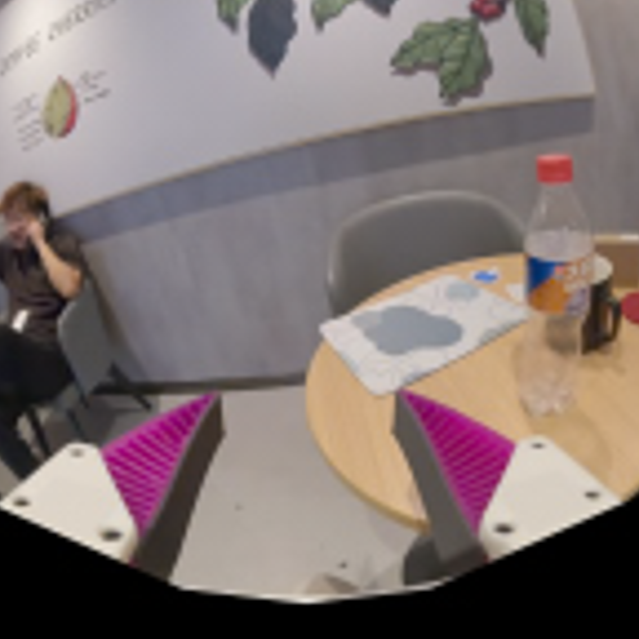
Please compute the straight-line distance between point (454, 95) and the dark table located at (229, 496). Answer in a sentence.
No dark table in view, so I can't say.

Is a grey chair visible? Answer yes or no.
Yes

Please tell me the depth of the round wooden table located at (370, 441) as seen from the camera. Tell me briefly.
Looks like 397 millimeters.

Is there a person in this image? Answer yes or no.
Yes

